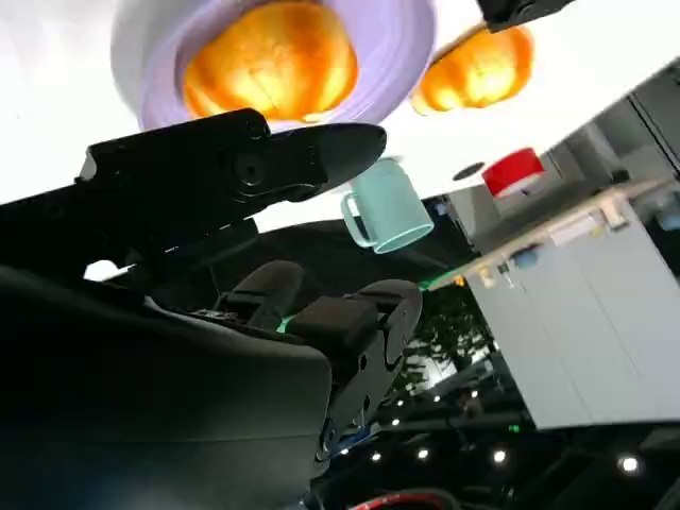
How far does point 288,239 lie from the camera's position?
929mm

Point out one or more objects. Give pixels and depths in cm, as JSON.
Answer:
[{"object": "plate", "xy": [397, 54], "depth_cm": 29.8}]

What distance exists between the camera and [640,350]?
2.03m

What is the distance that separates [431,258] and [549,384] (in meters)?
1.88

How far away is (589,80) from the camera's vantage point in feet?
1.70

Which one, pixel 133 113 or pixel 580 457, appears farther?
pixel 580 457

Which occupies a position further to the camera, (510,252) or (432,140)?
(510,252)

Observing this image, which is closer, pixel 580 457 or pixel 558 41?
pixel 558 41

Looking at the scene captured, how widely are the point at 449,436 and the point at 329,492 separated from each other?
4.694ft

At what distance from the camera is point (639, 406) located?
6.912 ft

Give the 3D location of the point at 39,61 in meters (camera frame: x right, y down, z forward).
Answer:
(-0.148, -0.098, 0.203)

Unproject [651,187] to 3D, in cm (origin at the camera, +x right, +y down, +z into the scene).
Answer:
(141.3, -32.5, 187.0)

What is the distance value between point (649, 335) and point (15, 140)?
8.065ft

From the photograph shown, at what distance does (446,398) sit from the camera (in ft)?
14.98

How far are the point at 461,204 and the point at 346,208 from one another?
189.7 centimetres

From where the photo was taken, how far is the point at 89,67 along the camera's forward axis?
21.7 centimetres

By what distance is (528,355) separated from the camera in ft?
8.49

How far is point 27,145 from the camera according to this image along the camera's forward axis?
0.829ft
